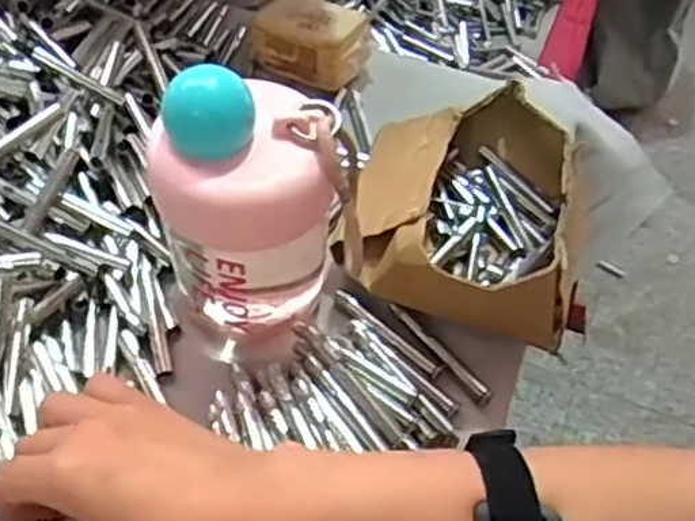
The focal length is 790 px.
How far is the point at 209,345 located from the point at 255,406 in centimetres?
5.5

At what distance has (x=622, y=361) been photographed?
4.230 feet

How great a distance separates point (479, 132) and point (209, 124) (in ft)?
0.792

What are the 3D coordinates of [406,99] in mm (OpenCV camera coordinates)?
(48, -131, 647)

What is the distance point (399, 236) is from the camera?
44.1cm

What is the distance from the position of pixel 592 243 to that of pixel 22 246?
441mm

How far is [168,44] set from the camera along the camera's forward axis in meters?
0.598

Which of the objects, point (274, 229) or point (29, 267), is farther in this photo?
point (29, 267)

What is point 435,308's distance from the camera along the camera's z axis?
0.446m

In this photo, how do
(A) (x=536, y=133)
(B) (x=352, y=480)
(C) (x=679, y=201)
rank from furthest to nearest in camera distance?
(C) (x=679, y=201)
(A) (x=536, y=133)
(B) (x=352, y=480)

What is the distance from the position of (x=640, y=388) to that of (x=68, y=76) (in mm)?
1025

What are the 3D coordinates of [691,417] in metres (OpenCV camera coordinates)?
(0.530, 0.242, 1.221)

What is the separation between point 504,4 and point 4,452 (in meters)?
0.913

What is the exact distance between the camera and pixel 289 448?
34.0 cm

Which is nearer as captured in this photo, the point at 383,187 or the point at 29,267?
the point at 29,267

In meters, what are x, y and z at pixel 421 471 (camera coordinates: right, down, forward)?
(0.031, 0.090, 0.337)

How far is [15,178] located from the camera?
0.484m

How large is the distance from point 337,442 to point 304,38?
0.312 m

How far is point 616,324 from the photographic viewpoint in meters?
1.351

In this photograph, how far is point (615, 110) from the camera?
1734mm

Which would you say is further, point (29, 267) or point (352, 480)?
point (29, 267)

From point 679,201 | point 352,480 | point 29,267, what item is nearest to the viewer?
point 352,480

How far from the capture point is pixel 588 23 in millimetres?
1112
